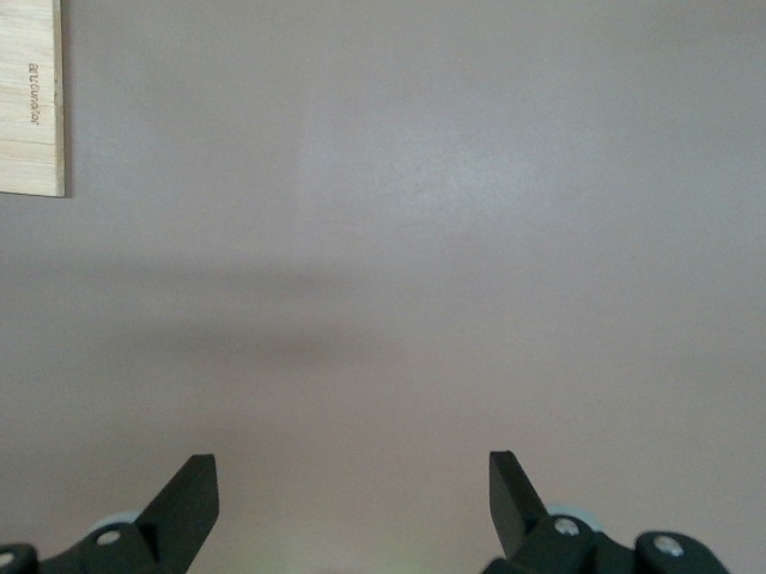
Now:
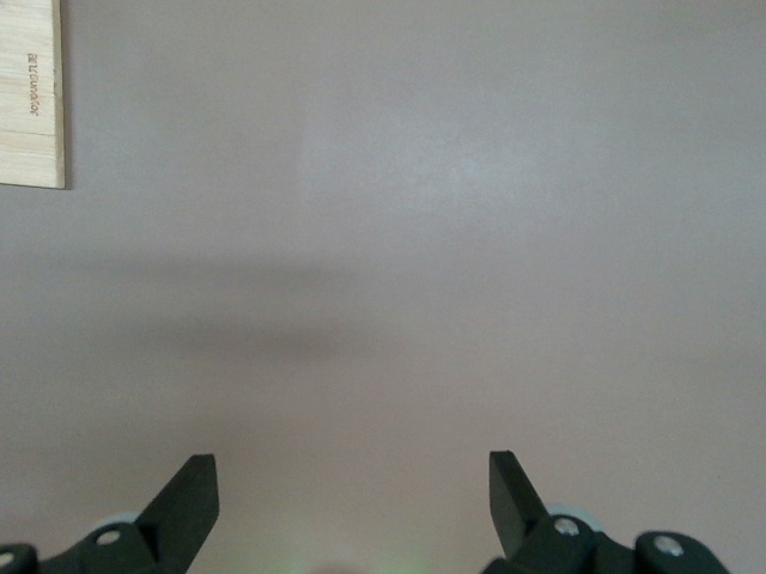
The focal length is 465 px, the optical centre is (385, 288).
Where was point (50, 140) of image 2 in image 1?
[51, 149]
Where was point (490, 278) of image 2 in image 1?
[488, 284]
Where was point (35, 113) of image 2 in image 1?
[35, 122]
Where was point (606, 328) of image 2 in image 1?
[604, 334]
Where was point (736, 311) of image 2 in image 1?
[734, 316]
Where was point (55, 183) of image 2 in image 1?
[55, 191]
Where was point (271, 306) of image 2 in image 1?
[269, 313]
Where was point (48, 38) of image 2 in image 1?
[49, 49]
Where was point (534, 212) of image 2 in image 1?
[531, 218]
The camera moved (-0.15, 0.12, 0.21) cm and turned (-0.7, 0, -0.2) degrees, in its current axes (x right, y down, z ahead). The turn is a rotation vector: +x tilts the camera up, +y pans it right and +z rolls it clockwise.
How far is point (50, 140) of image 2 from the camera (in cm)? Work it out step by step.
Match in image 1: (51, 149)
Lens distortion: small
Without the rotation = (51, 149) rotated by (0.7, 0, 0.2) degrees = (50, 142)
Disparity in y = 142 - 140 = 2 px, too small to triangulate
Estimated depth ≈ 56.0 cm
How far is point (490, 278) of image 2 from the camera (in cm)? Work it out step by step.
Match in image 1: (488, 284)
Lens distortion: small
Without the rotation = (488, 284) rotated by (0.7, 0, 0.2) degrees = (488, 279)
Disparity in x = 488 - 490 = -2 px, too small to triangulate
Estimated depth ≈ 62.7 cm
